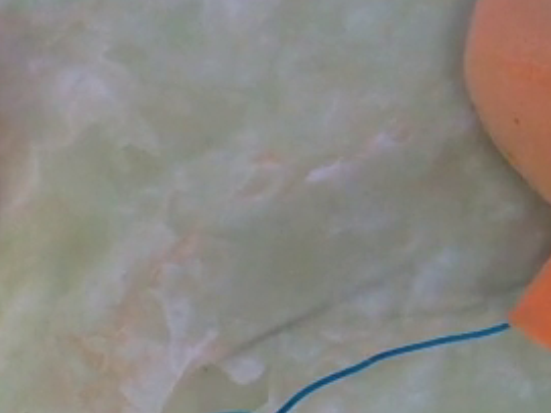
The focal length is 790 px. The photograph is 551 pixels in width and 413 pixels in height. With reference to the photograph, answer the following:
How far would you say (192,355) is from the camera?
27.8cm

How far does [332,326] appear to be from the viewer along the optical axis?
10.69 inches

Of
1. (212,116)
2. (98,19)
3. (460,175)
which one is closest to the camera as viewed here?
(460,175)

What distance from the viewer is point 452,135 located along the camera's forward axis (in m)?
0.288

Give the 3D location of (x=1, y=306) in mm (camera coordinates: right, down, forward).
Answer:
(-107, 39, 300)

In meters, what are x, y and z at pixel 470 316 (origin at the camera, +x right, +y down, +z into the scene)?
(0.064, 0.037, 0.263)

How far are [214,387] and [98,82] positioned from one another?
136 mm

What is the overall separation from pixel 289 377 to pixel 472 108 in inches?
4.54

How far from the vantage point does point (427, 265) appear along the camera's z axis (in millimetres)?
273

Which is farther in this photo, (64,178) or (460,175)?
(64,178)

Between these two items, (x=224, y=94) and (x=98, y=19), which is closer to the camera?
(x=224, y=94)

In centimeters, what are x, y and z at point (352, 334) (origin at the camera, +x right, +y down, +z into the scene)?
(2.6, 4.4, 26.9)

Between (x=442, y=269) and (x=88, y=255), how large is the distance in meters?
0.131

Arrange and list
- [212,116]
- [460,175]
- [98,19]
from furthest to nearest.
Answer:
1. [98,19]
2. [212,116]
3. [460,175]

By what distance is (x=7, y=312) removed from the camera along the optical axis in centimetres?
29.9

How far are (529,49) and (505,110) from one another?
19 mm

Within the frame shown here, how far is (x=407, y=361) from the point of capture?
0.262 metres

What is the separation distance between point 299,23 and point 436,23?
0.052 metres

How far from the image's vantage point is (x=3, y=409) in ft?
0.935

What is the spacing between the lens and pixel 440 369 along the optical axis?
0.259 metres

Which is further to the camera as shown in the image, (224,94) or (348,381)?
(224,94)

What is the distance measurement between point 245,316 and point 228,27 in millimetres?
119

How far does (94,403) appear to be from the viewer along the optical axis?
27.8 centimetres
